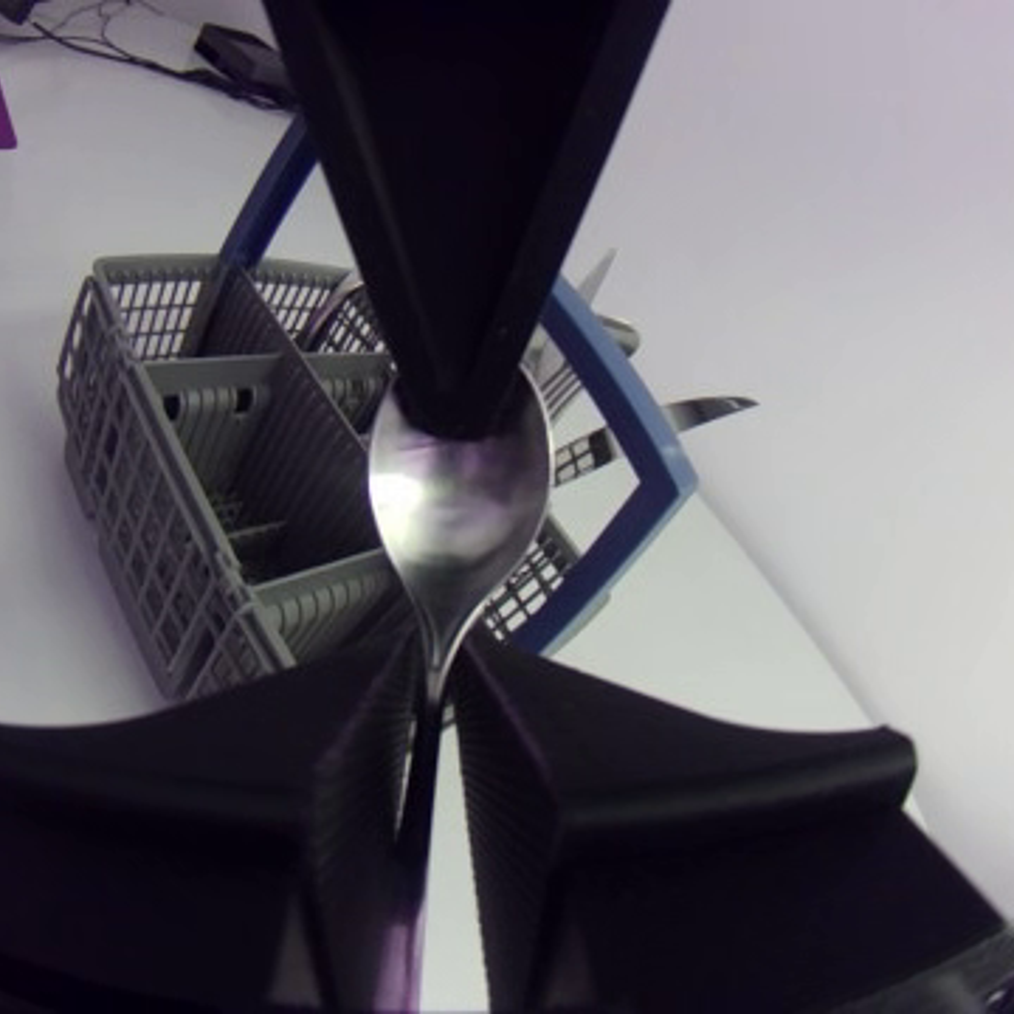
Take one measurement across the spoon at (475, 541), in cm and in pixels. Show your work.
Actual span ~ 2.4 cm
Opposite edges: (384, 550), (536, 536)
Apparent span = sqrt((536 - 384)**2 + (550 - 536)**2) = 153 px
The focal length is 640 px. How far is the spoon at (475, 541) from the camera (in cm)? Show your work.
Depth = focal length * actual span / apparent span = 640 * 2.4 / 153 = 10.0 cm
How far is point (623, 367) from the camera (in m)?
0.17
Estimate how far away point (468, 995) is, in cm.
21.6
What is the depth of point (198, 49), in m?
0.91
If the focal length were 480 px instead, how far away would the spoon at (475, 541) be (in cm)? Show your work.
Depth = focal length * actual span / apparent span = 480 * 2.4 / 153 = 7.5 cm
